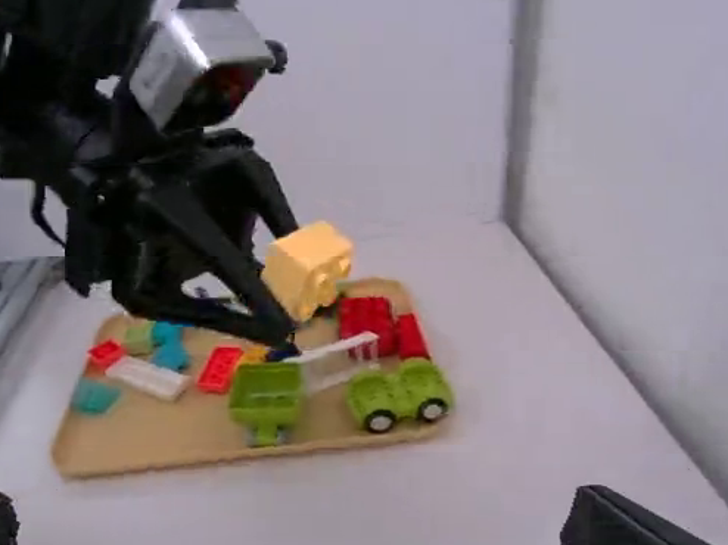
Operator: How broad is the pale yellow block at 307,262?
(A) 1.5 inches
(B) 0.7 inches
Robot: A
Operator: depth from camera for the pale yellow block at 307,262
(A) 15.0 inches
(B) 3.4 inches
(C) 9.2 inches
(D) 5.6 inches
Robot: C
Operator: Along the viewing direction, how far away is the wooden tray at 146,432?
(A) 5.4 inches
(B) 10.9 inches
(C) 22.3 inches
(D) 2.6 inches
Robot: C
